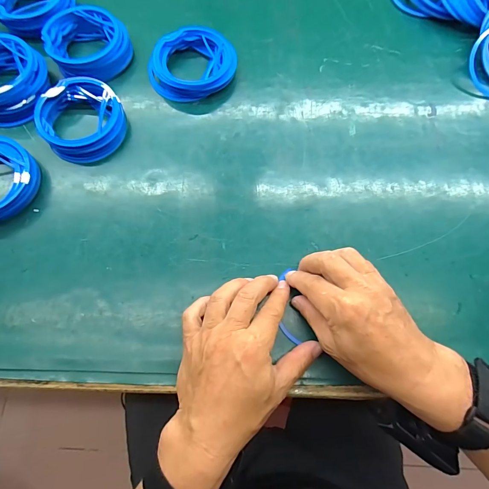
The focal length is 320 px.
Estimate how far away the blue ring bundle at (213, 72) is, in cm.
41.6
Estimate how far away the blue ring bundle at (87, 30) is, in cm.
42.0
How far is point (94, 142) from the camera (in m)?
0.371
